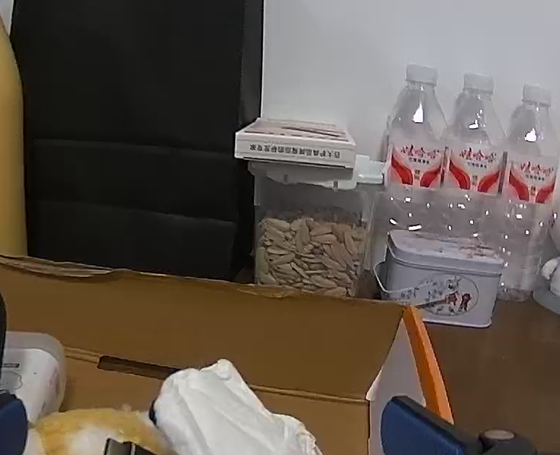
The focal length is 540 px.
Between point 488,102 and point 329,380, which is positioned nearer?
point 329,380

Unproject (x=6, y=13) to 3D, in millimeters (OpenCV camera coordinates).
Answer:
(-320, -267, 562)

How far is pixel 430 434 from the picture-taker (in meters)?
0.11

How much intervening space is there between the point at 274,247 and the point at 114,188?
162 mm

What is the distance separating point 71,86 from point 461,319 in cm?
42.4

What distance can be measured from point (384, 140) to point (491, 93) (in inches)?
5.01

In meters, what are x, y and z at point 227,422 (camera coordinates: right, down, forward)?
(-0.016, 0.063, 0.168)

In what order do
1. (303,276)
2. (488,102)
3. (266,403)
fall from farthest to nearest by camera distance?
1. (488,102)
2. (303,276)
3. (266,403)

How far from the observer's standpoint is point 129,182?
49.3 cm

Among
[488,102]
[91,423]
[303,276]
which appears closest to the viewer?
[91,423]

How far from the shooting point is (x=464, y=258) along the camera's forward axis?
0.46 m

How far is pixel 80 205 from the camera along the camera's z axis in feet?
1.66

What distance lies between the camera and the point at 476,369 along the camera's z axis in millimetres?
388

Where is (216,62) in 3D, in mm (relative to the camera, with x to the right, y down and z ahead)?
(-52, -144, 457)

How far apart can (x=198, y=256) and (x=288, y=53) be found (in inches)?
9.39

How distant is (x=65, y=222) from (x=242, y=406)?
39.1 cm

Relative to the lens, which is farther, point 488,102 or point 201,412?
point 488,102

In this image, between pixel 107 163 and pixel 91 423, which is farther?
pixel 107 163

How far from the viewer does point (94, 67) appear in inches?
18.98

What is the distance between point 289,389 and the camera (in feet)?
1.08

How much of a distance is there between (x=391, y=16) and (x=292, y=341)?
380mm

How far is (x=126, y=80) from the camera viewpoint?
479mm

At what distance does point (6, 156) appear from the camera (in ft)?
1.35
